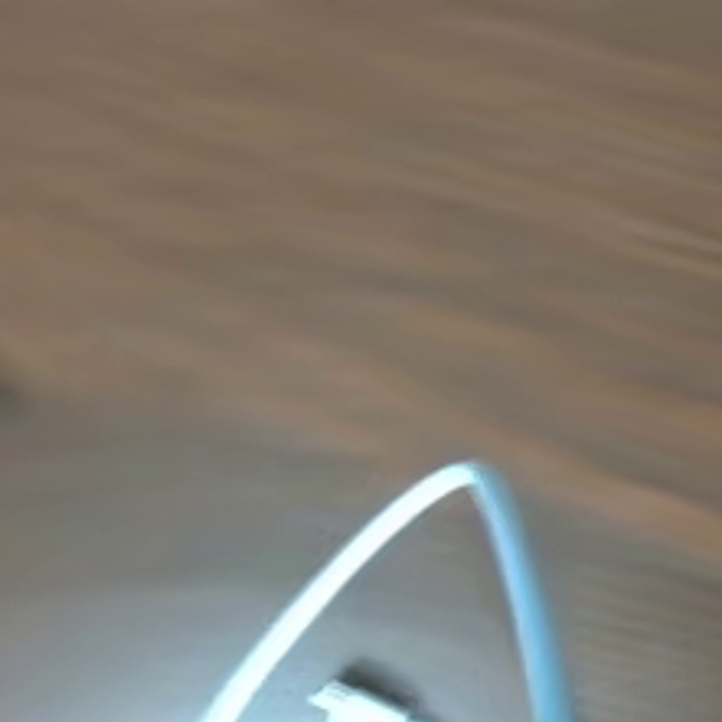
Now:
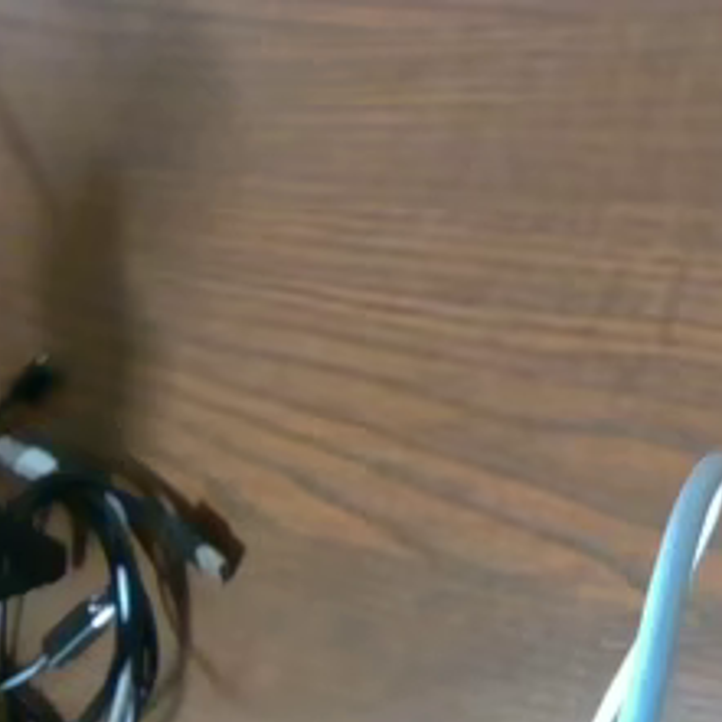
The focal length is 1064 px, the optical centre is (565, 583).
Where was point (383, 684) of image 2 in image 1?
[121, 572]
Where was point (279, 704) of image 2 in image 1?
out of view
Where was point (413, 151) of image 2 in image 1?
out of view
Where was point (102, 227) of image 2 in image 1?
out of view
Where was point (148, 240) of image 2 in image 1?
out of view
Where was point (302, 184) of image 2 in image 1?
out of view
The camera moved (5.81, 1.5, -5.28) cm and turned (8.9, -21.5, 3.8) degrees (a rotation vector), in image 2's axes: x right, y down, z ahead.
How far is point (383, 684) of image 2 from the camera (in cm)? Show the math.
In image 1: (121, 572)
Lens distortion: small
Without the rotation = (121, 572) rotated by (-8.9, 21.5, -3.8) degrees = (547, 749)
Disparity in x = 547 − 383 = 164 px
Pixels from centre = 547 − 565 = -18 px
Depth = (focal length × move right − pixels from centre × move ahead) / disparity = (1064 × 5.81 − (-18) × (-5.28)) / 164 = (6181.84 − 95.04) / 164 = 6086.8 / 164 = 37.1 cm
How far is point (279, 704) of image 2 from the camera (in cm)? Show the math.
In image 1: out of view, so can't triangulate
Depth ≈ 39.6 cm
